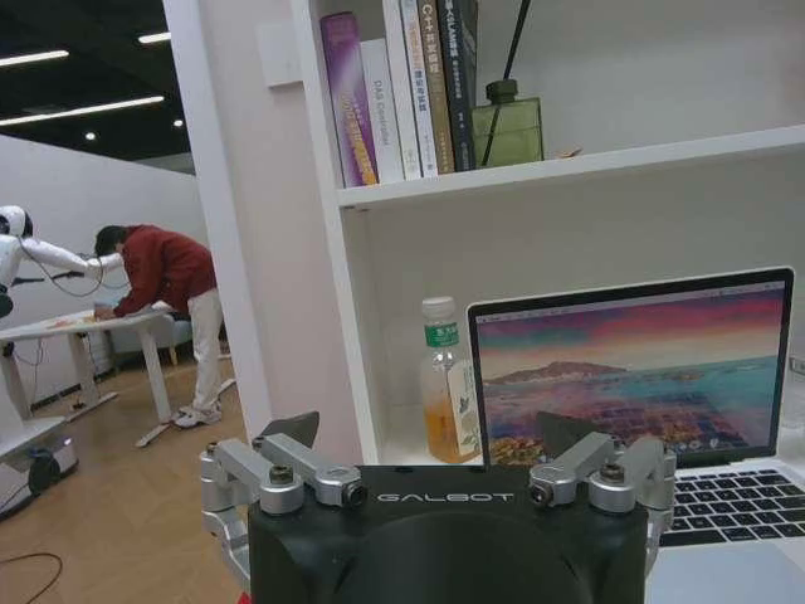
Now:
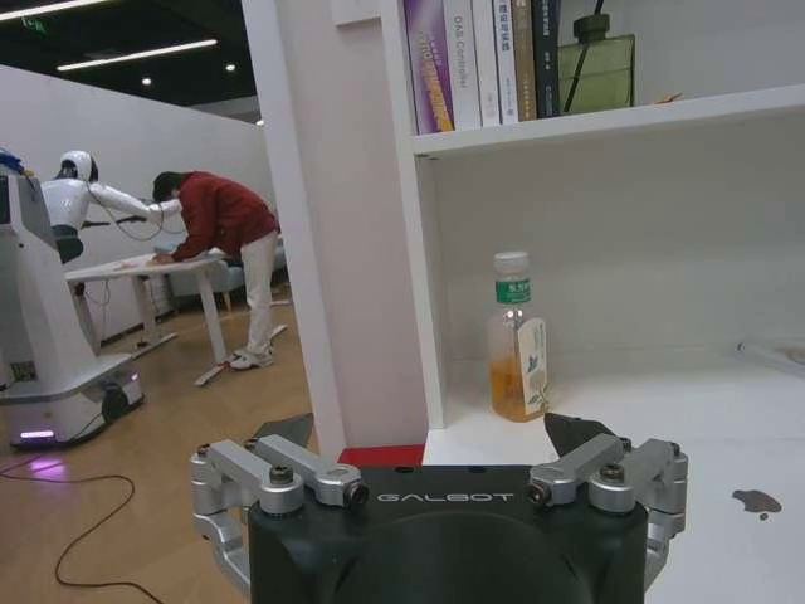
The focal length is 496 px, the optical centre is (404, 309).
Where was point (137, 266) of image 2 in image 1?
[74, 323]
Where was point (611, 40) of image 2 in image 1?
[519, 102]
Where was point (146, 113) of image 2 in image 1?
[88, 168]
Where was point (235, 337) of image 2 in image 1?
[181, 394]
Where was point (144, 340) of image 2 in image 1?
[80, 401]
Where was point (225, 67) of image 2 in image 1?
[173, 123]
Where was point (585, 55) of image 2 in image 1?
[498, 115]
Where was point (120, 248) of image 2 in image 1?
[55, 305]
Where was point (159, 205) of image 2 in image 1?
[98, 260]
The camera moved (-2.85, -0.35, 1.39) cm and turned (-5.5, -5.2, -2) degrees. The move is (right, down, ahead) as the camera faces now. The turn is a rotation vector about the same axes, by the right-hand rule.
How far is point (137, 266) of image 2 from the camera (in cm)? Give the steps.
Same point in image 1: (74, 323)
Lens distortion: small
With the camera's turn undone = (74, 323) rotated by (5.5, 5.2, 2) degrees = (135, 266)
Disparity in x = 135 - 137 = -2 px, too small to triangulate
Estimated depth ≈ 316.2 cm
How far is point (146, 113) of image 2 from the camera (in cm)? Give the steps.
Same point in image 1: (88, 168)
Lens distortion: small
With the camera's turn undone = (88, 168) rotated by (5.5, 5.2, 2) degrees = (145, 114)
Disparity in x = 145 - 146 = -1 px, too small to triangulate
Estimated depth ≈ 485.6 cm
